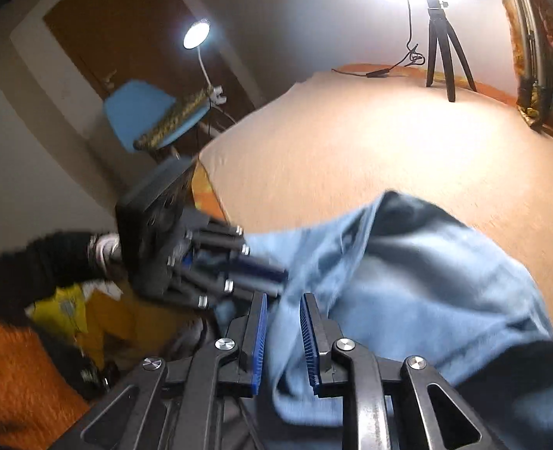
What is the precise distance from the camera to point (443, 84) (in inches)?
13.09

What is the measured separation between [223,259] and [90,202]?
1443 millimetres

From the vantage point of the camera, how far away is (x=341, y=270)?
19.9cm

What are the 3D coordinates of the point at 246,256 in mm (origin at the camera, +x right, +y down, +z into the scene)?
(-31, 33, 248)

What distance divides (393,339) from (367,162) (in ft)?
0.747

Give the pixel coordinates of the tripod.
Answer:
(444,44)

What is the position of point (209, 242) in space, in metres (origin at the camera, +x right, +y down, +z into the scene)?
(-0.073, 0.019, 0.254)

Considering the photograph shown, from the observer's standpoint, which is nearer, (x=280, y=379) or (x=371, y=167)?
(x=280, y=379)

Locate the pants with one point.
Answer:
[411,277]

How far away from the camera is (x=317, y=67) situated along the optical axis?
79.4cm

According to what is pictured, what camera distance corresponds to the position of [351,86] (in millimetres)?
480

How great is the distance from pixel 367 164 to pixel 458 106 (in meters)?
0.220

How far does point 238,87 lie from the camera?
1.614 metres

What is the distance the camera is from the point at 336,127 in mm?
387

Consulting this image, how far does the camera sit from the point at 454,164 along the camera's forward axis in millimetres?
225

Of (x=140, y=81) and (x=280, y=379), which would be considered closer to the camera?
(x=280, y=379)

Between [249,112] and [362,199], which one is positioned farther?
[249,112]

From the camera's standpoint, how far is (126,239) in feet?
0.560

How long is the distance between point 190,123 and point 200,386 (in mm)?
982
